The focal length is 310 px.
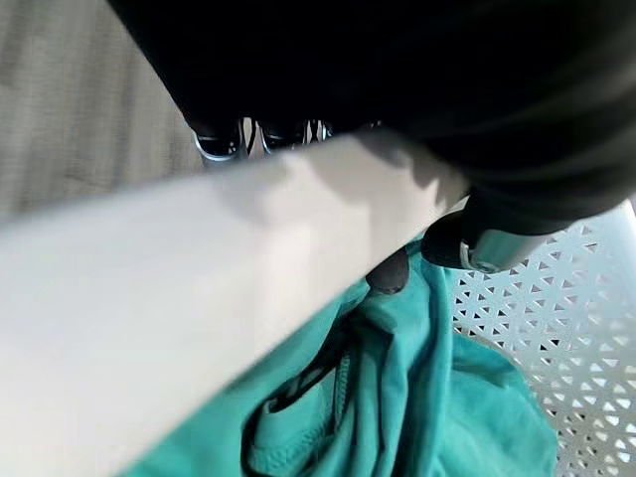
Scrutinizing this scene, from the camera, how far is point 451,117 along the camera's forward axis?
5.4cm

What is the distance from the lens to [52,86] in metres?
0.557

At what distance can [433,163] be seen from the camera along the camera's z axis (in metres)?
0.070

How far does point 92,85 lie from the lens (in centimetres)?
61.3

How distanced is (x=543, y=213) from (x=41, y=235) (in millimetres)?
86

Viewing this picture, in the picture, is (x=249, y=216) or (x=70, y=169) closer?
(x=249, y=216)

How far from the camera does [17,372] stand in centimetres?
3.7

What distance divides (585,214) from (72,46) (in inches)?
33.54

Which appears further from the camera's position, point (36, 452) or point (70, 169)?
point (70, 169)

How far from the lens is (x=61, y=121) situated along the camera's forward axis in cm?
56.2

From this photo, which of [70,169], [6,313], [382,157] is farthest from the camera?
[70,169]

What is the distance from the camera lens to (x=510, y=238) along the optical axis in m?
0.081

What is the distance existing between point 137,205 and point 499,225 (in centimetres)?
7.9

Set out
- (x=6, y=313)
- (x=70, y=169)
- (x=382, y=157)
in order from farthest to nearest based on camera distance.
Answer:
(x=70, y=169) → (x=382, y=157) → (x=6, y=313)

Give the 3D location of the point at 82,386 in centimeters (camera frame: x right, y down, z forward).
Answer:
(-3.1, 1.7, 4.0)

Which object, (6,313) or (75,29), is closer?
(6,313)

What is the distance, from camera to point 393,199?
0.065 m

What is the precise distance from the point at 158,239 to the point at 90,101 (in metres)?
0.770

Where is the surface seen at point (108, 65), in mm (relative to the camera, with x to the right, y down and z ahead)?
(-447, -396, 641)

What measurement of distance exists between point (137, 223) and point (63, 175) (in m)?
0.691

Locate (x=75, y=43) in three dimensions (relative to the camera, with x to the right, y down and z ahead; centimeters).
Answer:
(-48.5, -41.4, 59.6)

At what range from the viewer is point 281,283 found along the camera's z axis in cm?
5.4
